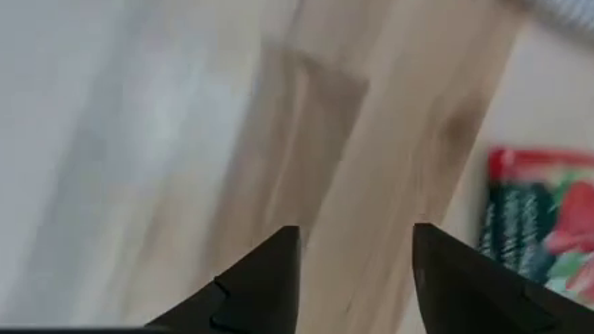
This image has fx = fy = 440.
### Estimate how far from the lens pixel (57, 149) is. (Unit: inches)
5.9

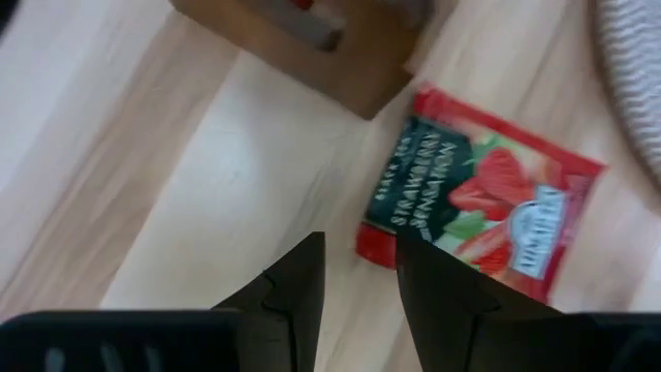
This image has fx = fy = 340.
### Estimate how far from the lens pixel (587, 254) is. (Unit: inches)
5.0

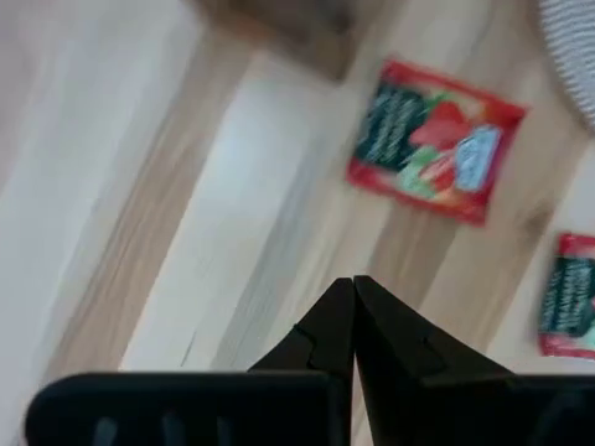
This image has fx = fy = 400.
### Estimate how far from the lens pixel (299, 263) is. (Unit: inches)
8.1

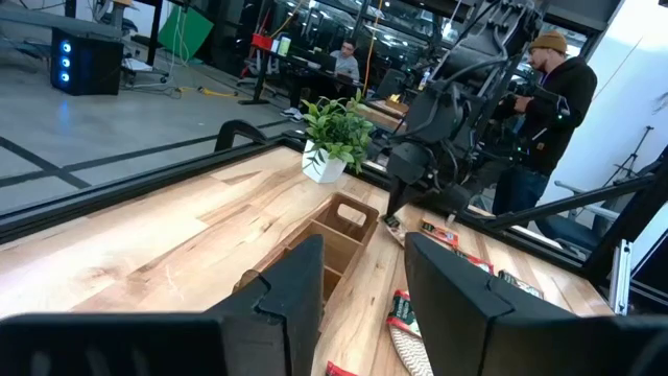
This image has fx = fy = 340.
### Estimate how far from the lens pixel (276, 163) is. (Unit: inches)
26.7

